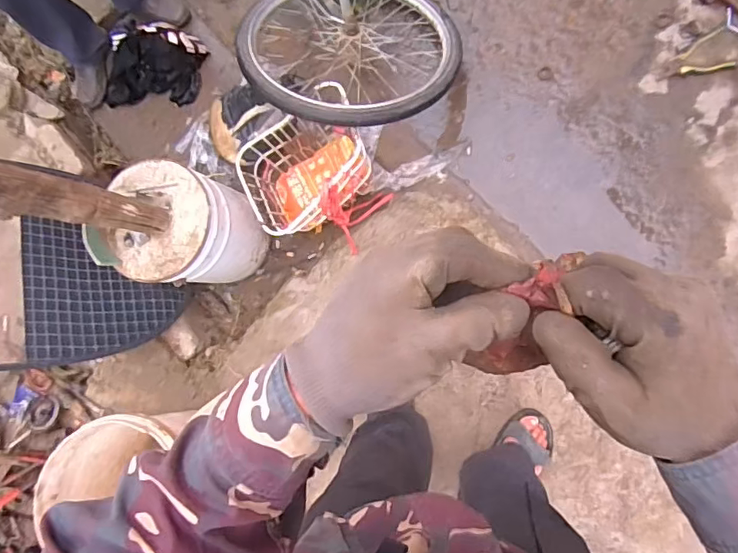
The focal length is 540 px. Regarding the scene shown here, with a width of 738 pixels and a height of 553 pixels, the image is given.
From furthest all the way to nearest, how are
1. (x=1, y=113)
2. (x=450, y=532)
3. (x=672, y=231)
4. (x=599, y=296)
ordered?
(x=1, y=113)
(x=672, y=231)
(x=450, y=532)
(x=599, y=296)

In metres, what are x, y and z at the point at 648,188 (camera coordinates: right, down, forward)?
(0.712, -0.224, 1.366)

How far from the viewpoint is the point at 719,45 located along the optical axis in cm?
135.8

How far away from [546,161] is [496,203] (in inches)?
6.59

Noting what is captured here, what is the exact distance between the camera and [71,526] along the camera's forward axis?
1.005ft

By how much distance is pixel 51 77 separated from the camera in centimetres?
174.7

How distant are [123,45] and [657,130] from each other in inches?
58.62

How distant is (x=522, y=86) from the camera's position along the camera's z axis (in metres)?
1.453

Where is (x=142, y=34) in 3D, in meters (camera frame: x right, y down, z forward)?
(-0.644, -0.690, 1.534)

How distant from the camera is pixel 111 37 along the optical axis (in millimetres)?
1660

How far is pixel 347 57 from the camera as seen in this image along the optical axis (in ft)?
4.467

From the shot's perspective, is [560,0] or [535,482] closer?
[535,482]

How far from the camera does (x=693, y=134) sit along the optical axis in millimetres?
1343

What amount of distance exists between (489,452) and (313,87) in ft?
3.202

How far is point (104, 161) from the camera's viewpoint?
1653mm

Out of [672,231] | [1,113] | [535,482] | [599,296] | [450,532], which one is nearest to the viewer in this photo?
[599,296]

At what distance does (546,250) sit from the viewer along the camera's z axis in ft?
4.544

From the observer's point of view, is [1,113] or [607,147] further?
[1,113]

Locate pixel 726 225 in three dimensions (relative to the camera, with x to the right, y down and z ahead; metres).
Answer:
(0.886, -0.127, 1.328)

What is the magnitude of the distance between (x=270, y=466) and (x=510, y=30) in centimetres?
146.3

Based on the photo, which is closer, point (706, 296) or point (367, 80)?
point (706, 296)

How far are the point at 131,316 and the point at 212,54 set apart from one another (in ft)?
2.762

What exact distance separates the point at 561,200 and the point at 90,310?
48.31 inches
